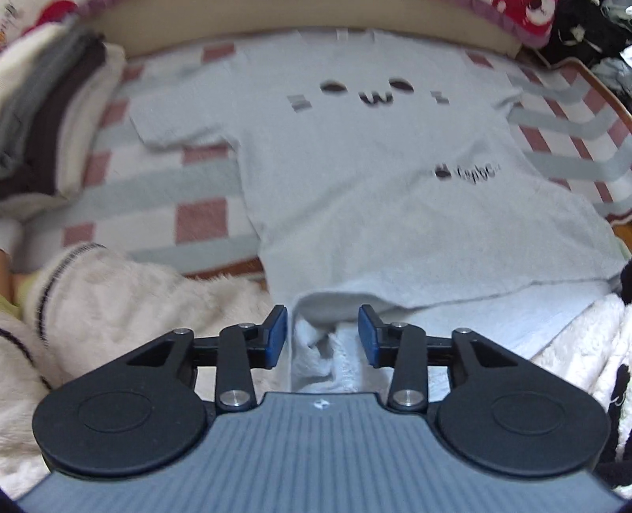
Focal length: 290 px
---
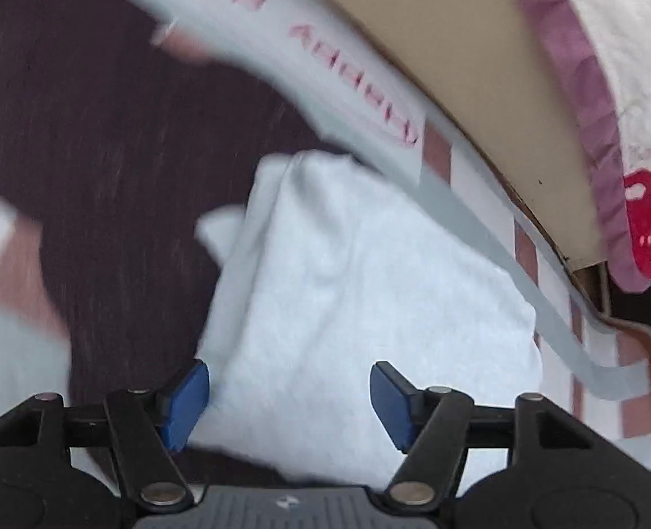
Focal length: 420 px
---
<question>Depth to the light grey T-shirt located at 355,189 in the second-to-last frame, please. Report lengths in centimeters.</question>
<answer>About 35.2 centimetres.</answer>
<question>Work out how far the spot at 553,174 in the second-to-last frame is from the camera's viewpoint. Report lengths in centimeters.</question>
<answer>About 41.5 centimetres.</answer>
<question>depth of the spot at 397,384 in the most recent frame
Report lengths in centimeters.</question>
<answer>About 12.2 centimetres.</answer>
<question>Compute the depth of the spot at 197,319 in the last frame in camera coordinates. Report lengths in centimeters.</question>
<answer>About 18.7 centimetres.</answer>
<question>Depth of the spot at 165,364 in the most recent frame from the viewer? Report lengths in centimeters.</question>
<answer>About 17.0 centimetres.</answer>
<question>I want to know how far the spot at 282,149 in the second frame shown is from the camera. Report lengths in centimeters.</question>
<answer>About 25.2 centimetres.</answer>
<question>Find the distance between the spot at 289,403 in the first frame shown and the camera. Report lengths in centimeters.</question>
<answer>About 6.2 centimetres.</answer>
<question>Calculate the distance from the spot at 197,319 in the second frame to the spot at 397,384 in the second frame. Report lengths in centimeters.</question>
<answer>About 10.4 centimetres.</answer>
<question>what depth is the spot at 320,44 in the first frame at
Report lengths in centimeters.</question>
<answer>About 49.7 centimetres.</answer>
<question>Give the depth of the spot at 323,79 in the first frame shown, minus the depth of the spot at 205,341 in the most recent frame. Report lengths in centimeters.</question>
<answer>26.9 centimetres.</answer>
